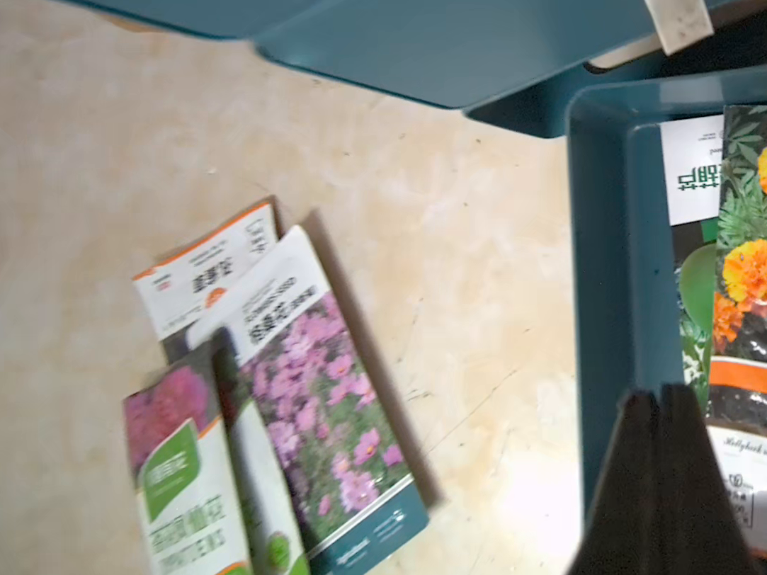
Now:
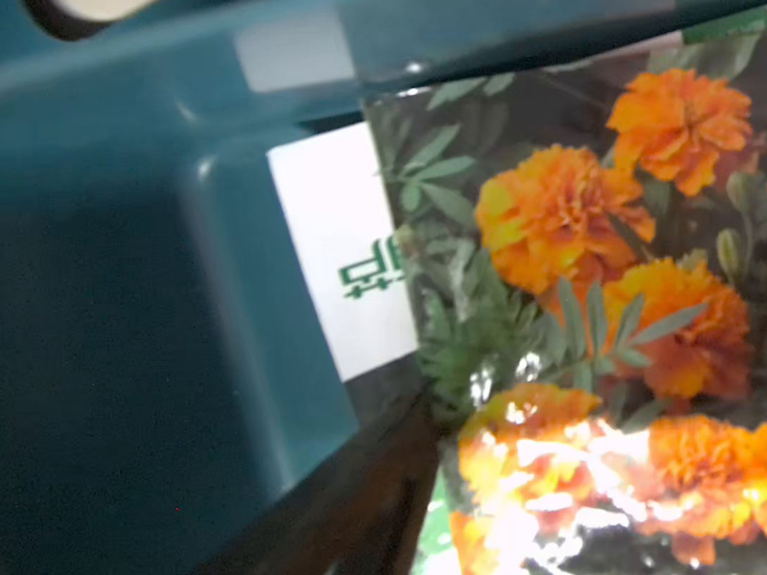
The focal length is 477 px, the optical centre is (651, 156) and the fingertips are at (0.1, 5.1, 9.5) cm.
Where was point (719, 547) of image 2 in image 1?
out of view
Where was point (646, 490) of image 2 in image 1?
out of view
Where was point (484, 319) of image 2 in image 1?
[750, 206]
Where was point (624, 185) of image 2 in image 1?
out of view
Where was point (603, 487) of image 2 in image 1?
out of view
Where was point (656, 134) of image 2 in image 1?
out of view
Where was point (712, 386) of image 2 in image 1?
out of view
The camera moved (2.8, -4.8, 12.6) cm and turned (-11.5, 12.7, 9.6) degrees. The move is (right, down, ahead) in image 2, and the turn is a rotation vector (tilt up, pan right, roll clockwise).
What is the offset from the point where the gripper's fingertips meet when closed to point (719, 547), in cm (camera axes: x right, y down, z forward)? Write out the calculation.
Same point in image 1: out of view, so can't triangulate
Estimated depth ≈ 9.5 cm
Right of the camera ≈ 1.4 cm
Down from the camera ≈ 7.3 cm
Offset = (right, down, depth) - fingertips = (1.4, 7.3, 9.5) - (0.1, 5.1, 9.5) = (1.3, 2.2, 0.0) cm
Between the fingers? no
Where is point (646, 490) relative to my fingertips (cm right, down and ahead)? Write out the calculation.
Same point in image 1: out of view, so can't triangulate
Estimated depth ≈ 9.4 cm
Right of the camera ≈ -0.1 cm
Down from the camera ≈ 6.1 cm
Offset = (right, down, depth) - fingertips = (-0.1, 6.1, 9.4) - (0.1, 5.1, 9.5) = (-0.2, 1.0, -0.1) cm
Between the fingers? yes
